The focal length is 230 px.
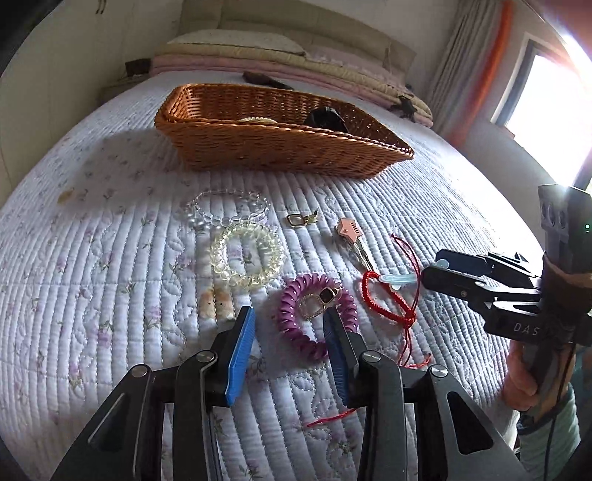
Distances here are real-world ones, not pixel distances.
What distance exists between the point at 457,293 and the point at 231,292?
158 millimetres

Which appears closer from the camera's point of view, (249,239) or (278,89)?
(249,239)

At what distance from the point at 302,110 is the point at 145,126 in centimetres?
24.6

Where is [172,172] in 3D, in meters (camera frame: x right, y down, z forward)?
(-0.117, -0.080, 0.195)

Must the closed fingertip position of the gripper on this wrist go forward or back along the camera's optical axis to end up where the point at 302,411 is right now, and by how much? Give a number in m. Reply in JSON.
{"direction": "back", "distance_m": 0.030}

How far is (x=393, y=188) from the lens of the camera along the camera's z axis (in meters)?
0.293

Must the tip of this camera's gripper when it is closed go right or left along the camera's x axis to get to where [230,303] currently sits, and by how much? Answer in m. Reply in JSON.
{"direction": "left", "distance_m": 0.036}

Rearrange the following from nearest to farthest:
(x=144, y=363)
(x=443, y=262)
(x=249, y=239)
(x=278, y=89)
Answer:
1. (x=144, y=363)
2. (x=249, y=239)
3. (x=443, y=262)
4. (x=278, y=89)

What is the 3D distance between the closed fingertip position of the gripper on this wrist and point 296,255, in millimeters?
50

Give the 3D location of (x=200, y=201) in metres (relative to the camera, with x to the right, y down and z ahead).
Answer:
(-0.077, -0.044, 0.179)

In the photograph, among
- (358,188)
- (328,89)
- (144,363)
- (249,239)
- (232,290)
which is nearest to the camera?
(144,363)

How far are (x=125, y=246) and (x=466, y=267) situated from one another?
0.293 metres

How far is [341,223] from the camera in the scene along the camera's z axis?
7.41 inches

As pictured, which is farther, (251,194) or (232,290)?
(251,194)

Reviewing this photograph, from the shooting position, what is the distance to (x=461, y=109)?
1.300 m

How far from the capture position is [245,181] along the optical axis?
21.2cm

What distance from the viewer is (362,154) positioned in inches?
8.66

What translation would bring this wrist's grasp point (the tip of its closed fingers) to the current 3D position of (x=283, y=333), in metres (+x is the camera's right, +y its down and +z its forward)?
(-0.004, 0.011, -0.006)

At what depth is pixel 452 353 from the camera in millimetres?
142

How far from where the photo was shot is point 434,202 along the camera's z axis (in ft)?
1.011

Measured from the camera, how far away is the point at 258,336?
0.123 meters

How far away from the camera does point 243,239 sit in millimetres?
164

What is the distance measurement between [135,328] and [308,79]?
1244mm

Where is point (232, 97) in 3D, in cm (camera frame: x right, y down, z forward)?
(-8.5, -22.5, 26.7)

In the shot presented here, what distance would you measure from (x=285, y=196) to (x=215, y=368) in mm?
169

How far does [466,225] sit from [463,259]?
0.185 metres
